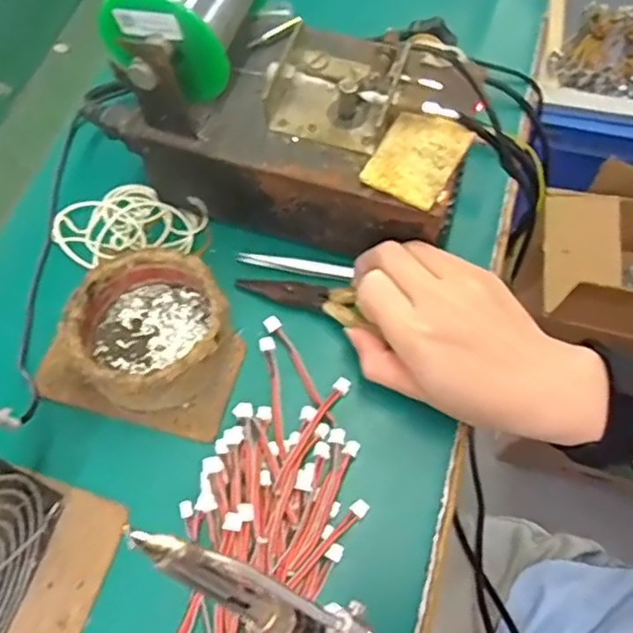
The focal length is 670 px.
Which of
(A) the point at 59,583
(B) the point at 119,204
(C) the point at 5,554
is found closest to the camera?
(C) the point at 5,554

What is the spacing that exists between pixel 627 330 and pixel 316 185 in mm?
612

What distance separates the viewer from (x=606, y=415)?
1.078ft

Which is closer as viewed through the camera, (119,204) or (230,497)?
(230,497)

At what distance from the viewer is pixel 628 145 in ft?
3.140

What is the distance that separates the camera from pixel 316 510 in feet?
1.121

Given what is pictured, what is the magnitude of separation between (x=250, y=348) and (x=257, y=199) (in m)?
0.087

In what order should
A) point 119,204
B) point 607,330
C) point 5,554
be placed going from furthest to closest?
1. point 607,330
2. point 119,204
3. point 5,554

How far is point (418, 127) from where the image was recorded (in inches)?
14.37

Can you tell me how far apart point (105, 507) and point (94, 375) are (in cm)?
7.1

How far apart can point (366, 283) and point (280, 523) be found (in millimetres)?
129

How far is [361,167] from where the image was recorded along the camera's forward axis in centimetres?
35.9

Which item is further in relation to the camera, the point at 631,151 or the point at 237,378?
the point at 631,151

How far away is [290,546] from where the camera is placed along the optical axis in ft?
1.082

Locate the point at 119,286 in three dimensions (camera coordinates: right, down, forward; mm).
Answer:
(-117, -17, 394)

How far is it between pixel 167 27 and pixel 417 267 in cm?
17.4

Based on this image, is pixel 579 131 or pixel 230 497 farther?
pixel 579 131

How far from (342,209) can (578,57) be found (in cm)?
75.5

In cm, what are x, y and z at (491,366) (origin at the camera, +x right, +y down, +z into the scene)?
(8.6, 2.5, 32.7)

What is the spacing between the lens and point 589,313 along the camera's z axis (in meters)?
0.810

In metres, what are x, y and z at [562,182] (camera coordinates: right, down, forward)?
(0.370, -0.202, 1.002)

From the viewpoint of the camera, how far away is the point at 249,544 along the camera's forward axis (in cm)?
32.3

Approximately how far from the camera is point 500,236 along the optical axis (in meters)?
0.426
